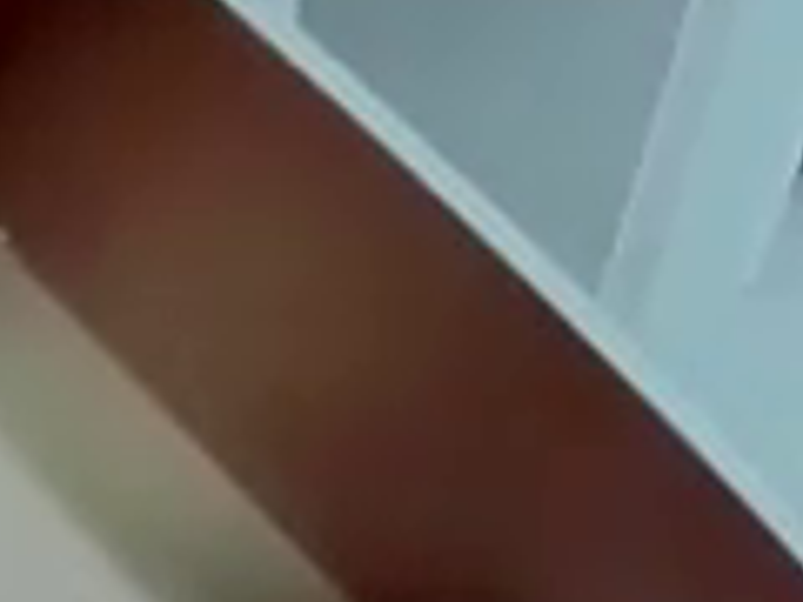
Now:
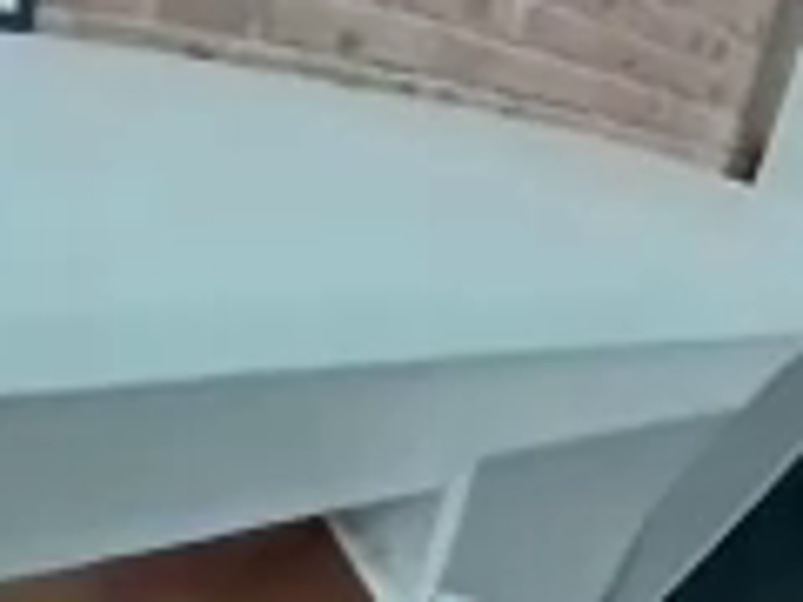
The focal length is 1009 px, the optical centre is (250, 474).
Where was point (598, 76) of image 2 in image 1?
out of view
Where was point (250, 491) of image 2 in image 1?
out of view
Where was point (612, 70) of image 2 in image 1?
out of view
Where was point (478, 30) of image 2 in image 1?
out of view
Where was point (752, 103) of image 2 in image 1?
out of view
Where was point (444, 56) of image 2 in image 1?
out of view
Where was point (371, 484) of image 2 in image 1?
out of view
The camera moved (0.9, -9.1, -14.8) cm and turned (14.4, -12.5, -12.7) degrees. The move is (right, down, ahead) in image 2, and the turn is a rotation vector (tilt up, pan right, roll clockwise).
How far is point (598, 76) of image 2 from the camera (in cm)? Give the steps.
Match in image 1: out of view, so can't triangulate
Depth ~ 124.7 cm
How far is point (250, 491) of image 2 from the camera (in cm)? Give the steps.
Match in image 1: out of view, so can't triangulate
Depth ~ 28.4 cm
